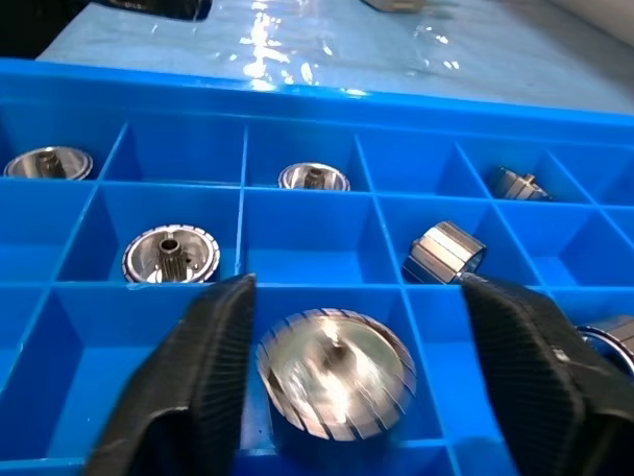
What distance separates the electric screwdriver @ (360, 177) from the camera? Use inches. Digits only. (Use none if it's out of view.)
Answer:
none
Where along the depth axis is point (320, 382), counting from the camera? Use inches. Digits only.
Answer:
3.7
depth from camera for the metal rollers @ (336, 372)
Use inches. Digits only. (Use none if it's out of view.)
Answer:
3.8
